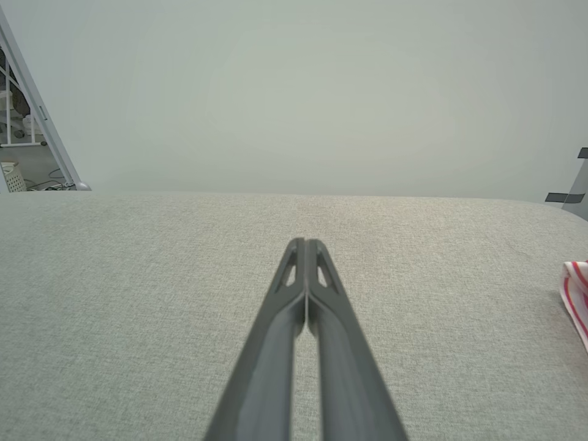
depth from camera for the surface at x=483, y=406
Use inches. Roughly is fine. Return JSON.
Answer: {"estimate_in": 8}
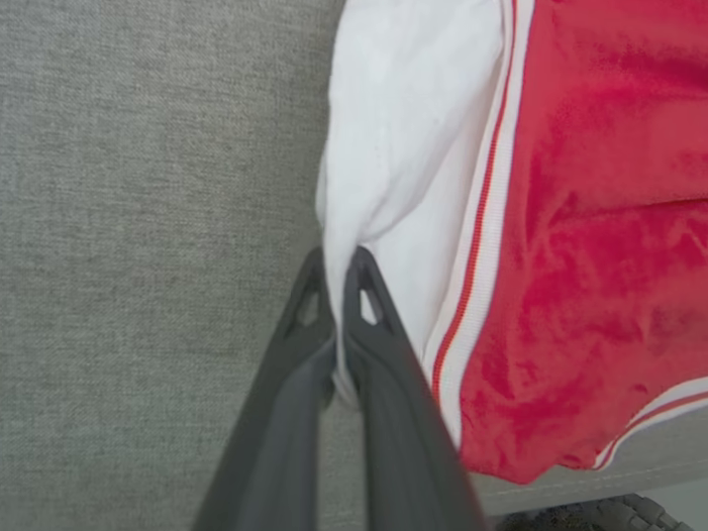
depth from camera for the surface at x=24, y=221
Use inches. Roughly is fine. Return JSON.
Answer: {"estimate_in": 5}
